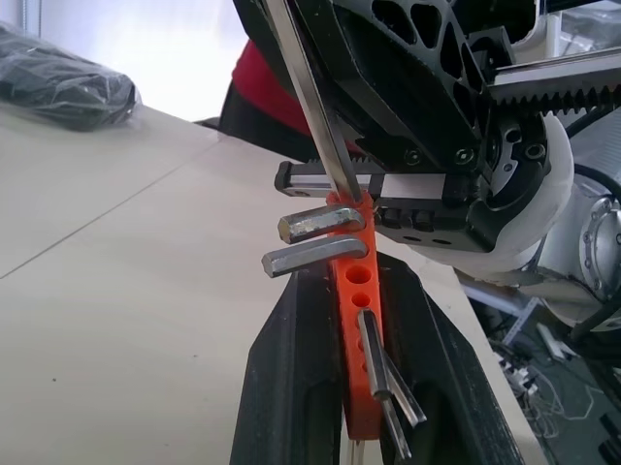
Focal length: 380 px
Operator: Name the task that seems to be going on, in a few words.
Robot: Handling hex keys in a holder
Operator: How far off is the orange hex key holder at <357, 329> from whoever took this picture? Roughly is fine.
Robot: About 0.07 metres
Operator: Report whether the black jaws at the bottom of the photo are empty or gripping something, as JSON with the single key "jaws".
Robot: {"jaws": "gripping something"}
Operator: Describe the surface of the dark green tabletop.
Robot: The tabletop isn't dark green; it is a pale off-white and looks mostly smooth, with a thin line across it.
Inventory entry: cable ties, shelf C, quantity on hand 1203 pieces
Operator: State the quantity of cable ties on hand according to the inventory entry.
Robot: The inventory entry lists 1203 pieces of cable ties on hand.
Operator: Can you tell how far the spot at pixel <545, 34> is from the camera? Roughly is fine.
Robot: About 0.12 metres
